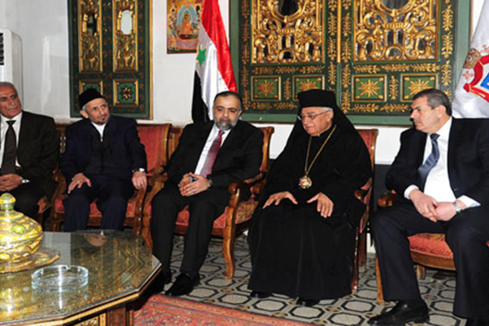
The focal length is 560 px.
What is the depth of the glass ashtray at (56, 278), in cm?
223.6
